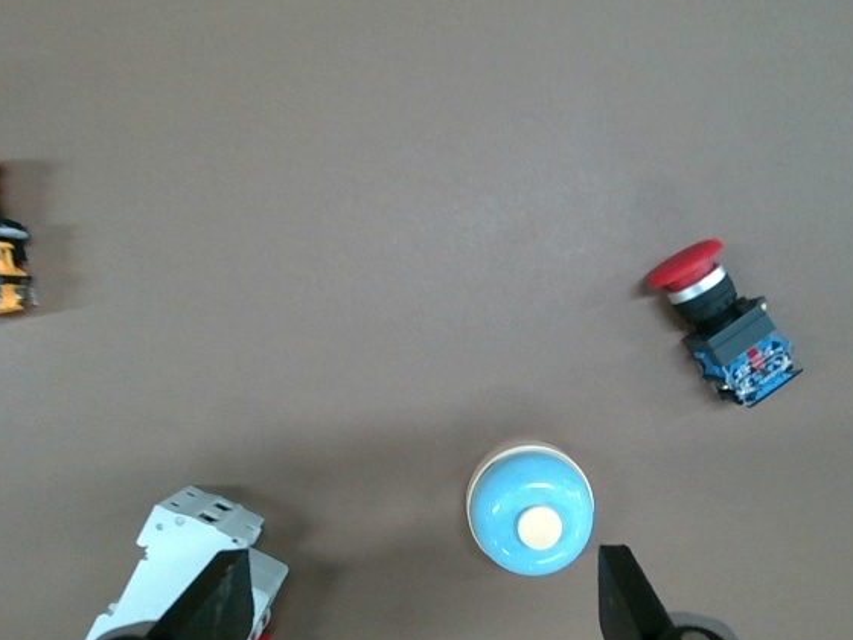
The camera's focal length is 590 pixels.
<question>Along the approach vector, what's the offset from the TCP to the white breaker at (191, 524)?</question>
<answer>Around 10 cm to go.</answer>
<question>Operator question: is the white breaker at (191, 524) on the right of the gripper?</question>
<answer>No.</answer>
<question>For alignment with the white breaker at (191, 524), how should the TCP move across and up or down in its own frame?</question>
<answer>Move the gripper 11 cm left and 3 cm down.</answer>
